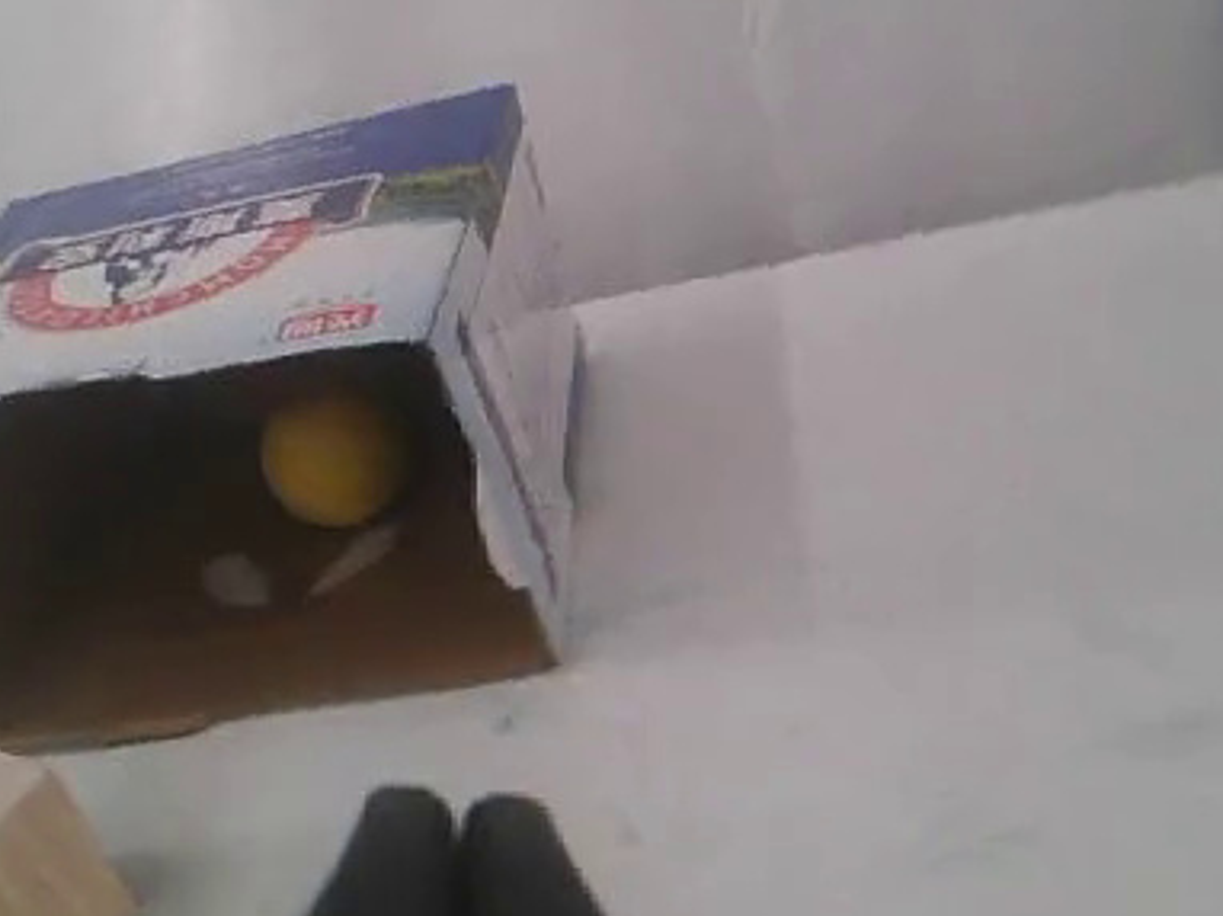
**Question:** If you kept only the pixel columns with index below width / 2, would the yellow tennis ball still be visible? Answer in JSON.
**Answer:** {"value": "yes"}

**Question:** If someone blew on the box at x=17, y=478 from the side facing the middle of the photo, which way would it drift in the image, right or left? Answer in JSON.
**Answer:** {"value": "left"}

**Question:** The yellow tennis ball is bigger than the box at x=17, y=478 in real life: true or false? Answer in JSON.
**Answer:** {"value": "false"}

**Question:** Which way should the camera pan to push the box at x=17, y=478 further from the centre of the view, right or left? Answer in JSON.
**Answer:** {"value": "right"}

**Question:** Is the yellow tennis ball less likely than the box at x=17, y=478 to fit entirely within the robot hand? Answer in JSON.
**Answer:** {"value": "no"}

